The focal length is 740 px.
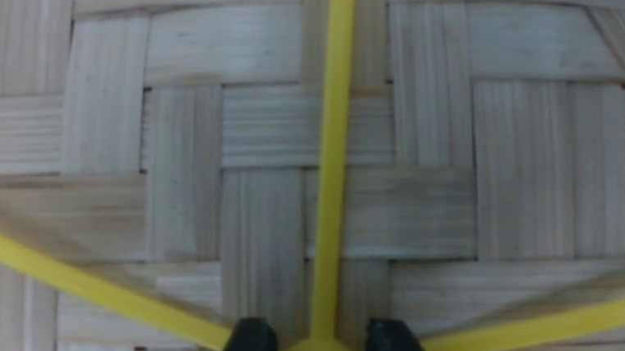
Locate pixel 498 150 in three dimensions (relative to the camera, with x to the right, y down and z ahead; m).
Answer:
(0.030, -0.004, 0.119)

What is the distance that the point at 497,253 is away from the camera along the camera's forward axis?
0.117m

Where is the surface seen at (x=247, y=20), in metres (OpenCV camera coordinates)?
(-0.011, -0.026, 0.124)

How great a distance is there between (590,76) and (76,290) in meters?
0.091

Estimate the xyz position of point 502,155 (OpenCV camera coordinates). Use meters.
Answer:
(0.030, -0.003, 0.119)

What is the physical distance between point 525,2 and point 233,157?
0.054 meters

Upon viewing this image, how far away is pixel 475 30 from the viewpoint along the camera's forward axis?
123mm

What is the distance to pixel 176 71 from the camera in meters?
0.123

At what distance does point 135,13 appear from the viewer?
0.126 meters

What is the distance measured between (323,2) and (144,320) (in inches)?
2.37

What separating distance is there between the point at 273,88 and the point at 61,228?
0.042 m

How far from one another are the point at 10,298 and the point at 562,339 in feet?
0.298

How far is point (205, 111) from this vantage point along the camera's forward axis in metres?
0.122

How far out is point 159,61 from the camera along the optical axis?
12.4cm

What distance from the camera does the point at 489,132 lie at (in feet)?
0.392

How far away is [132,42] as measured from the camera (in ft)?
0.411

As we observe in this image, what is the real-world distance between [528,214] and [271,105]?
0.147 feet

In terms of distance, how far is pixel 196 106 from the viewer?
0.402 feet
